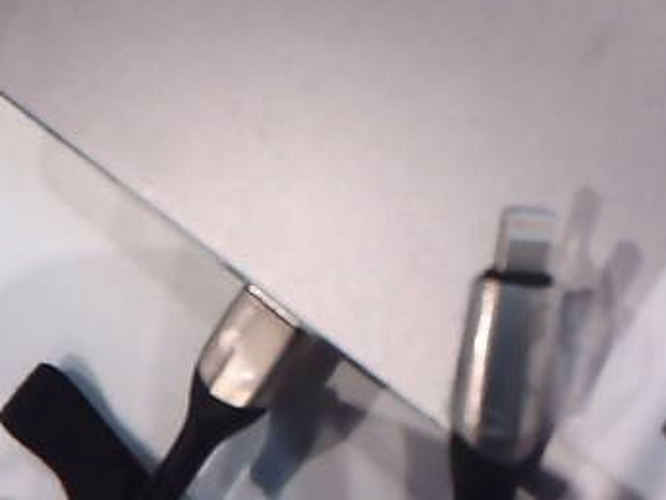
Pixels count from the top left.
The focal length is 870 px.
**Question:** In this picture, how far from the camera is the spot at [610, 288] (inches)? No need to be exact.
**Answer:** Around 4 inches

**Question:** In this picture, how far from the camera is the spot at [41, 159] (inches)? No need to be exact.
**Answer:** Around 7 inches

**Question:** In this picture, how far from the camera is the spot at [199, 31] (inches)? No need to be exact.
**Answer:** Around 5 inches

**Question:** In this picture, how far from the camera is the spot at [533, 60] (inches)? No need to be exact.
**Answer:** Around 4 inches

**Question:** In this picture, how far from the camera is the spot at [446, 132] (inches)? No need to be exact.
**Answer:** Around 4 inches

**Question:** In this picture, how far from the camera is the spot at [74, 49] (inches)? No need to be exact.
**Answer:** Around 6 inches

